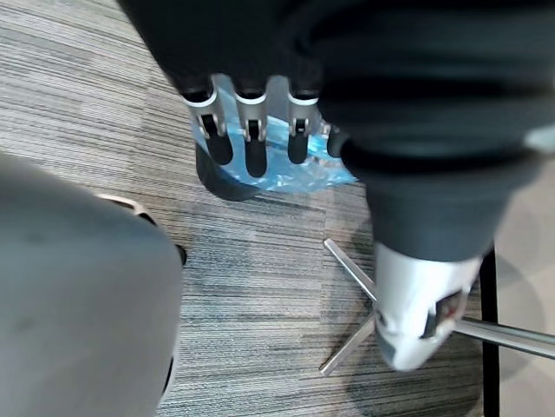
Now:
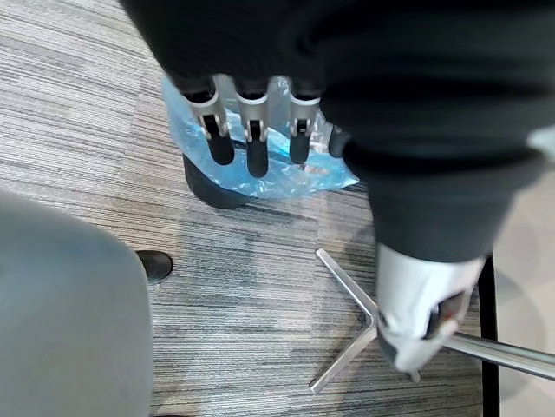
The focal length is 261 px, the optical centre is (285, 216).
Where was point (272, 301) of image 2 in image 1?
[283, 289]
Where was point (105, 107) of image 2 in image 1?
[115, 101]
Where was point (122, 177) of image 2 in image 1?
[135, 172]
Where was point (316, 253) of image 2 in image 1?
[324, 243]
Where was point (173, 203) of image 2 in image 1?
[185, 197]
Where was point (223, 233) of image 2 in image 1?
[234, 225]
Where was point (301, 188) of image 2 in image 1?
[319, 181]
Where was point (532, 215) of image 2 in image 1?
[533, 203]
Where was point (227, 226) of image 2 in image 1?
[238, 218]
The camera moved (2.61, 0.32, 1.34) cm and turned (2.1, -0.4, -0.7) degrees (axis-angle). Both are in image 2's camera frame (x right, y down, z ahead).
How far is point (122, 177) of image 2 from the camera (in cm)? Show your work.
Match in image 1: (135, 172)
Lens distortion: small
Without the rotation = (135, 172) rotated by (-2.1, 0.4, 0.7) degrees = (139, 180)
Shift in x = 139 − 122 = 17 px
Pixels from centre = 139 − 285 = -146 px
Depth = (focal length × move right − pixels from centre × move ahead) ÷ shift = (261 × 2.61 − (-146) × 1.34) ÷ 17 = (681.21 − (-195.64)) ÷ 17 = 876.85 ÷ 17 = 51.6 cm
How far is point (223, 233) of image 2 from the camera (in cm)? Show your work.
Match in image 1: (234, 225)
Lens distortion: small
Without the rotation = (234, 225) rotated by (-2.1, 0.4, 0.7) degrees = (236, 234)
Shift in x = 236 − 223 = 13 px
Pixels from centre = 236 − 285 = -49 px
Depth = (focal length × move right − pixels from centre × move ahead) ÷ shift = (261 × 2.61 − (-49) × 1.34) ÷ 13 = (681.21 − (-65.66)) ÷ 13 = 746.87 ÷ 13 = 57.5 cm
